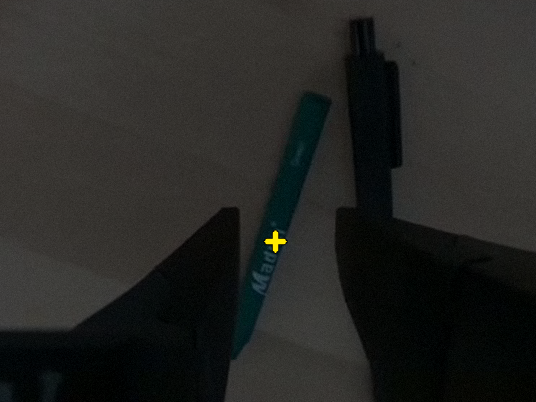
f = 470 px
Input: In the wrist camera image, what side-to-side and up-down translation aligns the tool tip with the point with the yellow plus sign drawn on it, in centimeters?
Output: left by 0.3; down by 2.1
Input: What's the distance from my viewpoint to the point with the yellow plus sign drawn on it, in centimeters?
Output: 14.2
